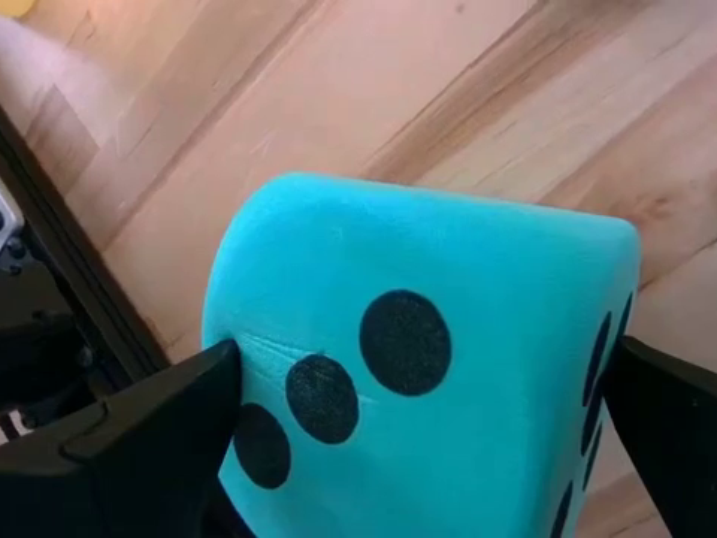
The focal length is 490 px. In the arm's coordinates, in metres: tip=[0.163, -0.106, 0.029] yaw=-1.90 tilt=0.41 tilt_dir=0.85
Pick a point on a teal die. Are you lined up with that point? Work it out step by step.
Teal die: at (418, 372)
Where the gripper would land: (424, 357)
Error right in the image ~ 0.008 m
Error up in the image ~ 0.009 m (measured in the arm's xy plane; from this camera angle, the point appears below the landing spot)
Image right, in the arm's axes = (cos(yaw), sin(yaw)) = (cos(-1.90), sin(-1.90)) = (-0.323, -0.946)
Image up, in the arm's axes = (-sin(yaw), cos(yaw)) = (0.946, -0.323)
Move = error right * image right + error up * image up = 0.008 * (-0.323, -0.946) + 0.009 * (0.946, -0.323) = (0.006, -0.010) m
Goal = tip + move = (0.163, -0.106) + (0.006, -0.010) = (0.169, -0.116) m
Length of the move = sqrt(0.006**2 + (-0.010)**2) = 0.012 m
Lined up (within 0.02 m)? 0.012 < 0.02, so yes
